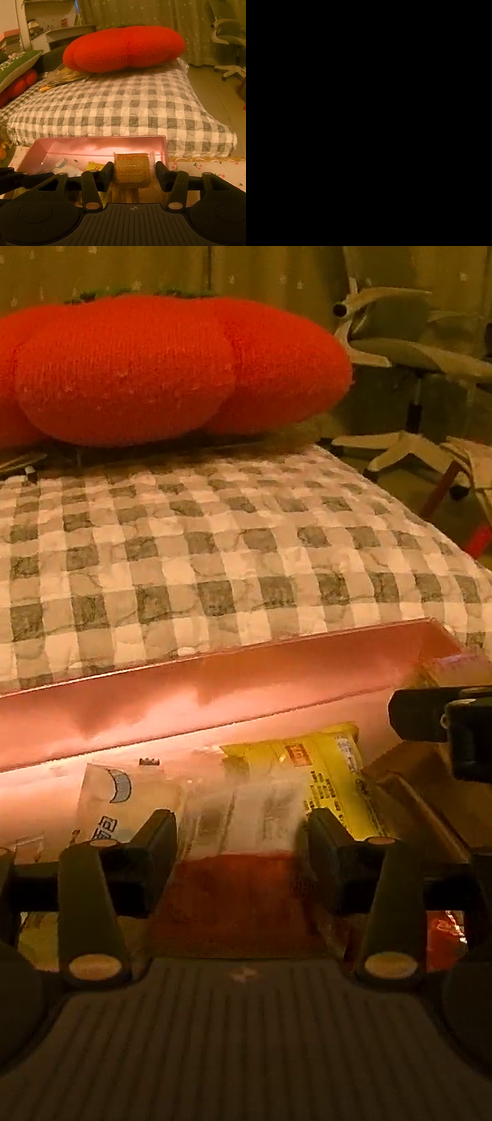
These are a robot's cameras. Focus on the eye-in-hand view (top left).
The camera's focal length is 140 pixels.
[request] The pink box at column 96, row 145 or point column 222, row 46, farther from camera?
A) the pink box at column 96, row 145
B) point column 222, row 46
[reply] B) point column 222, row 46
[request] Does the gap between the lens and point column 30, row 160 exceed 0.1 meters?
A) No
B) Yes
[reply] B) Yes
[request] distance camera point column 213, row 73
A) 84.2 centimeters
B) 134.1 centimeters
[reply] B) 134.1 centimeters
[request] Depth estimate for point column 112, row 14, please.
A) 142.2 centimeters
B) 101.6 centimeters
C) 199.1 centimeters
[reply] A) 142.2 centimeters
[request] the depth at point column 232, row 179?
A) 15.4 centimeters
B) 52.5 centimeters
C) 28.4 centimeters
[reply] A) 15.4 centimeters
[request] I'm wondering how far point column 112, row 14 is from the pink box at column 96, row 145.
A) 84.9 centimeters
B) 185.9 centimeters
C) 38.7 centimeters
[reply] B) 185.9 centimeters
